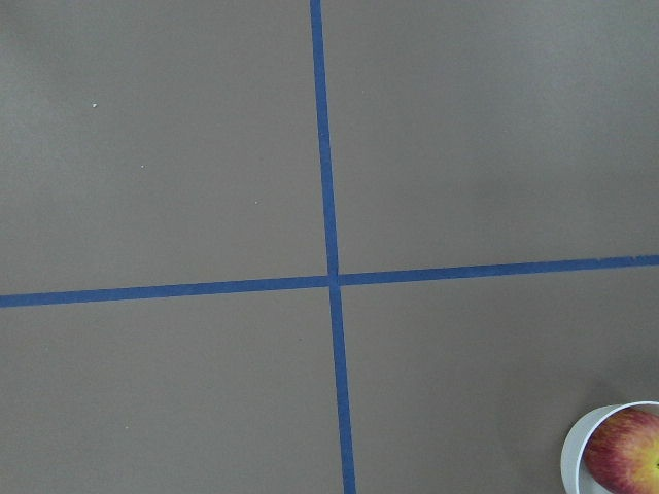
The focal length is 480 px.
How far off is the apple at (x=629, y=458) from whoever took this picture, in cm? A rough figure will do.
37
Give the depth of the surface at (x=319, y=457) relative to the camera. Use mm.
395
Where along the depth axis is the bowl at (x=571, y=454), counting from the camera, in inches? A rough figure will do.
15
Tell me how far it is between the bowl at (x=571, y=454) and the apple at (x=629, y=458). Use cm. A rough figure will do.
4
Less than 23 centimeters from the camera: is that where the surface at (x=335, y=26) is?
No.
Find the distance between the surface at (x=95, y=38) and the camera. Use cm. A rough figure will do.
43
